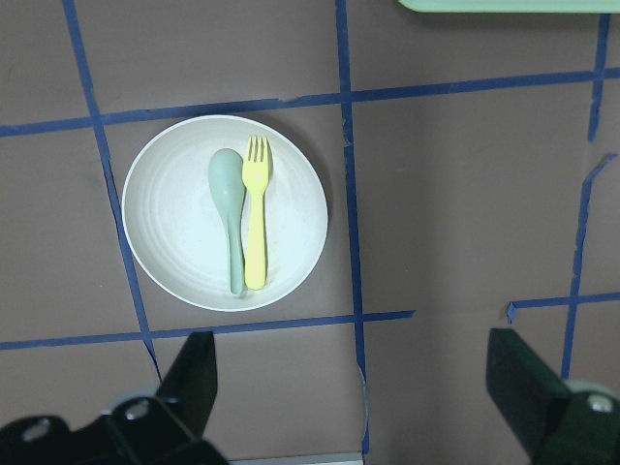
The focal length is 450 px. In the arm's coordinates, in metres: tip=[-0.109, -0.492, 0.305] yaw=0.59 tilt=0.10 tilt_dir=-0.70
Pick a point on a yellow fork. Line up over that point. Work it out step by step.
Yellow fork: pixel (255, 174)
Where the gripper would land: (326, 177)
Gap right in the image: about -0.068 m
Gap up in the image: about 0.008 m
Image right, in the arm's axes = (cos(yaw), sin(yaw)) = (cos(0.59), sin(0.59)) = (0.831, 0.556)
Image up, in the arm's axes = (-sin(yaw), cos(yaw)) = (-0.556, 0.831)
Move = gap right * image right + gap up * image up = -0.068 * (0.831, 0.556) + 0.008 * (-0.556, 0.831) = (-0.061, -0.031) m
New position = tip + move = (-0.109, -0.492) + (-0.061, -0.031) = (-0.170, -0.523) m
Distance to move = sqrt((-0.061)^2 + (-0.031)^2) = 0.068 m
Already lined up (within 0.02 m)? 0.068 >= 0.02, so no
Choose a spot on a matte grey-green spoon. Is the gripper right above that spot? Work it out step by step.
Matte grey-green spoon: pixel (227, 186)
Where the gripper would land: (326, 177)
Gap right in the image: about -0.096 m
Gap up in the image: about -0.003 m
Image right, in the arm's axes = (cos(yaw), sin(yaw)) = (cos(0.59), sin(0.59)) = (0.831, 0.556)
Image up, in the arm's axes = (-sin(yaw), cos(yaw)) = (-0.556, 0.831)
Move = gap right * image right + gap up * image up = -0.096 * (0.831, 0.556) + (-0.003) * (-0.556, 0.831) = (-0.078, -0.056) m
New position = tip + move = (-0.109, -0.492) + (-0.078, -0.056) = (-0.187, -0.548) m
Distance to move = sqrt((-0.078)^2 + (-0.056)^2) = 0.096 m
Lined up (within 0.02 m)? 0.096 >= 0.02, so no
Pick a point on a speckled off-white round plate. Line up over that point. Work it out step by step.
Speckled off-white round plate: pixel (170, 218)
Where the gripper would land: (326, 177)
Gap right in the image: about -0.158 m
Gap up in the image: about -0.037 m
Image right, in the arm's axes = (cos(yaw), sin(yaw)) = (cos(0.59), sin(0.59)) = (0.831, 0.556)
Image up, in the arm's axes = (-sin(yaw), cos(yaw)) = (-0.556, 0.831)
Move = gap right * image right + gap up * image up = -0.158 * (0.831, 0.556) + (-0.037) * (-0.556, 0.831) = (-0.111, -0.119) m
New position = tip + move = (-0.109, -0.492) + (-0.111, -0.119) = (-0.220, -0.611) m
Distance to move = sqrt((-0.111)^2 + (-0.119)^2) = 0.163 m
Already lined up (within 0.02 m)? 0.163 >= 0.02, so no
